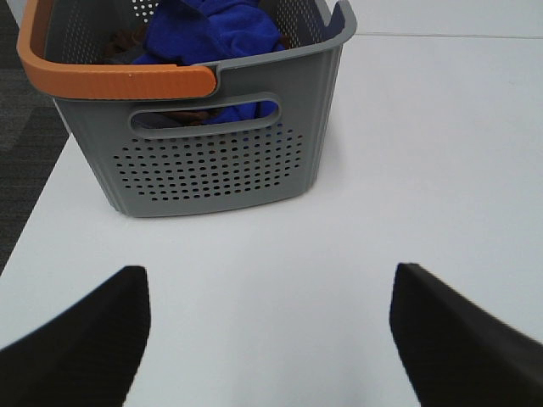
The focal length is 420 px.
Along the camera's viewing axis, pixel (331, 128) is fifty-four centimetres out.
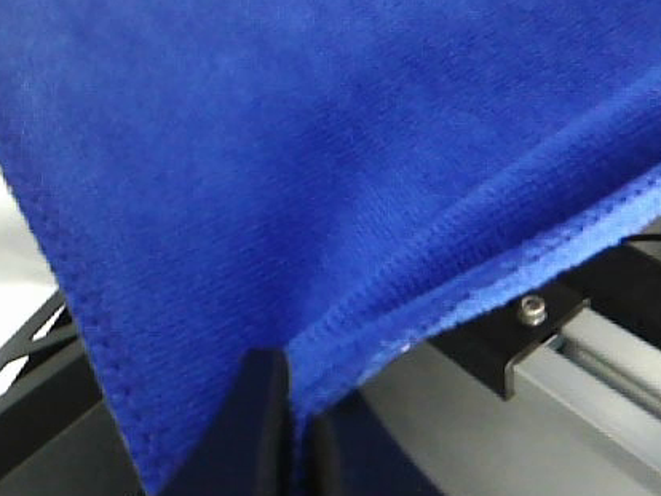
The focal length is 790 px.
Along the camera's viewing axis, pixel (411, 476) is eight centimetres out.
